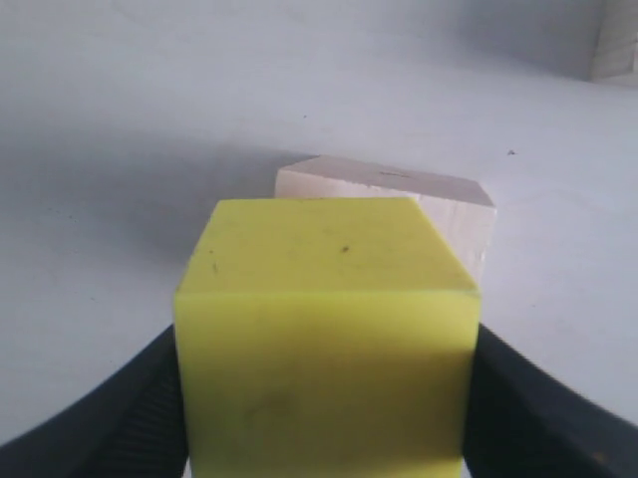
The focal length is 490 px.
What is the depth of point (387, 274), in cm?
9.5
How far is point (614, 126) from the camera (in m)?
0.226
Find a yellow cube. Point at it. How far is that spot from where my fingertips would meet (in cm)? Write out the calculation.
Where the fingertips would meet: pixel (323, 357), depth: about 12.0 cm
Yellow cube: pixel (326, 313), depth: about 8.9 cm
Ahead = object depth - fingertip depth = 8.9 - 12.0 = -3.1 cm
Right of the fingertips: about 0.0 cm
Down from the fingertips: about -1.7 cm
Total distance = sqrt(ahead^2 + right^2 + down^2) = sqrt((-3.1)^2 + 0.0^2 + (-1.7)^2) = 3.5 cm
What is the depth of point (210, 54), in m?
0.265
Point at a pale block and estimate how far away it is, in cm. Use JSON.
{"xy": [455, 203], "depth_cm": 17.2}
